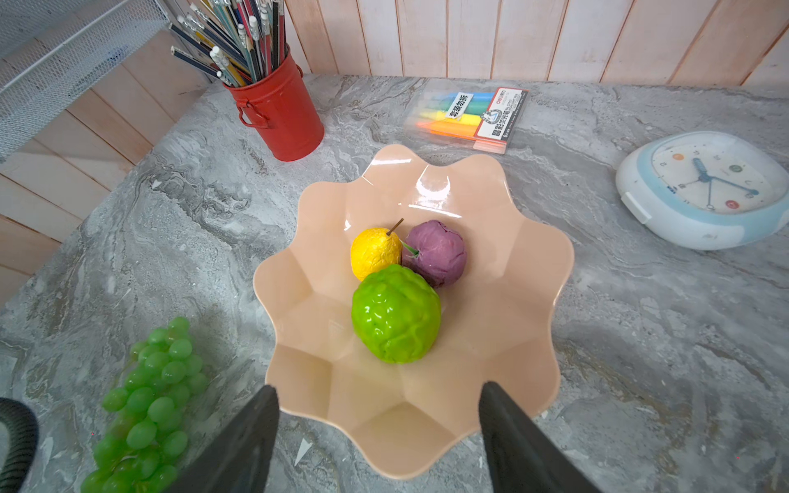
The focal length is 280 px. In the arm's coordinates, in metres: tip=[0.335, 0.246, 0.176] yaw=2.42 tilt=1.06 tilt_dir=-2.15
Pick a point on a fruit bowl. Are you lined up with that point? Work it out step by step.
Fruit bowl: pixel (404, 409)
Where the gripper would land if lowered vertically: (417, 414)
Error right in the picture ~ -0.010 m
Error up in the picture ~ 0.003 m
Picture right, in the arm's axes = (cos(yaw), sin(yaw)) = (cos(2.42), sin(2.42)) = (-0.751, 0.661)
Picture up, in the arm's axes = (-sin(yaw), cos(yaw)) = (-0.661, -0.751)
Move = error right * picture right + error up * picture up = -0.010 * (-0.751, 0.661) + 0.003 * (-0.661, -0.751) = (0.006, -0.009) m
Target = tip + move = (0.335, 0.246) + (0.006, -0.009) = (0.341, 0.237) m
Length of the move = sqrt(0.006**2 + (-0.009)**2) = 0.011 m
Lined up (within 0.02 m)? 0.011 < 0.02, so yes
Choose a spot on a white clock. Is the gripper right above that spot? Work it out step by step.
White clock: pixel (702, 187)
Where the gripper would land if lowered vertically: (417, 414)
Error right in the picture ~ 0.244 m
Error up in the picture ~ 0.142 m
Picture right, in the arm's axes = (cos(yaw), sin(yaw)) = (cos(2.42), sin(2.42)) = (-0.751, 0.661)
Picture up, in the arm's axes = (-sin(yaw), cos(yaw)) = (-0.661, -0.751)
Move = error right * picture right + error up * picture up = 0.244 * (-0.751, 0.661) + 0.142 * (-0.661, -0.751) = (-0.277, 0.055) m
Target = tip + move = (0.335, 0.246) + (-0.277, 0.055) = (0.058, 0.301) m
Length of the move = sqrt((-0.277)**2 + 0.055**2) = 0.282 m
Lined up (within 0.02 m)? 0.282 >= 0.02, so no
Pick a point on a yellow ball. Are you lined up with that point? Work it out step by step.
Yellow ball: pixel (376, 249)
Where the gripper would land if lowered vertically: (417, 414)
Error right in the picture ~ -0.023 m
Error up in the picture ~ 0.118 m
Picture right, in the arm's axes = (cos(yaw), sin(yaw)) = (cos(2.42), sin(2.42)) = (-0.751, 0.661)
Picture up, in the arm's axes = (-sin(yaw), cos(yaw)) = (-0.661, -0.751)
Move = error right * picture right + error up * picture up = -0.023 * (-0.751, 0.661) + 0.118 * (-0.661, -0.751) = (-0.061, -0.104) m
Target = tip + move = (0.335, 0.246) + (-0.061, -0.104) = (0.274, 0.142) m
Length of the move = sqrt((-0.061)**2 + (-0.104)**2) = 0.121 m
Lined up (within 0.02 m)? 0.121 >= 0.02, so no
